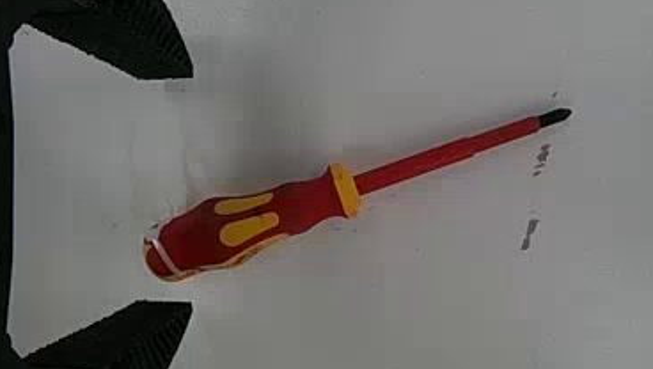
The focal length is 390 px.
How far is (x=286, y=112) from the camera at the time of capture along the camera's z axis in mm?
184

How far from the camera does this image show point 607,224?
18.0 cm

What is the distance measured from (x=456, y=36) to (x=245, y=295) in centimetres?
16.3

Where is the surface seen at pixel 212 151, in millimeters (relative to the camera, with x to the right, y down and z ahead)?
(-56, -16, 190)

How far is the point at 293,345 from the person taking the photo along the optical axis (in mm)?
204

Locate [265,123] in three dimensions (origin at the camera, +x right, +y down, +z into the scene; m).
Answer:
(-0.029, -0.029, 0.185)

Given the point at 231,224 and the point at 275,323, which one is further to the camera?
the point at 275,323

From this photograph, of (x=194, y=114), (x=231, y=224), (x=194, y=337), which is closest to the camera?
(x=231, y=224)

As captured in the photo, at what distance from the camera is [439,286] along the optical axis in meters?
0.192

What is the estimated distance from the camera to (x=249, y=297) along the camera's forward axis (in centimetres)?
20.1

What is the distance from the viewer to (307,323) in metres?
0.201

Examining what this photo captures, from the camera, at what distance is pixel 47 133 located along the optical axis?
0.640 feet

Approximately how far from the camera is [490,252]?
0.613 ft

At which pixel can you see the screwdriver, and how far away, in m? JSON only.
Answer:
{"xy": [302, 199], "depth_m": 0.168}

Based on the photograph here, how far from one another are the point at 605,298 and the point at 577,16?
0.445 ft

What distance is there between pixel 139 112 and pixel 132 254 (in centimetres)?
7.4

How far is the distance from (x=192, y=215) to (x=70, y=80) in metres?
0.094

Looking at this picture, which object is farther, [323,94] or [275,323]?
[275,323]
